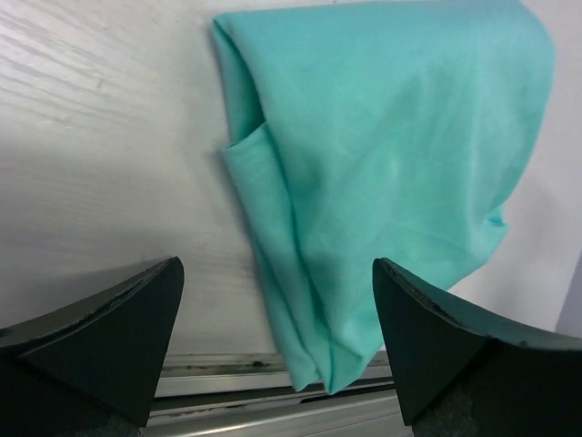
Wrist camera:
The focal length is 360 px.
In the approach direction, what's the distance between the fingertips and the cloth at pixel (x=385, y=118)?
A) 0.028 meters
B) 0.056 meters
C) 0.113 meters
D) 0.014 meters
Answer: B
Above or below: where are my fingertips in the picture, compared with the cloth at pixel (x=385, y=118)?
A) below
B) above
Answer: A
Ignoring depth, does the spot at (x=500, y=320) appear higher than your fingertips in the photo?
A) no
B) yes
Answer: A
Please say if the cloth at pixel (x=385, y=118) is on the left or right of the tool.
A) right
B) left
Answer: A
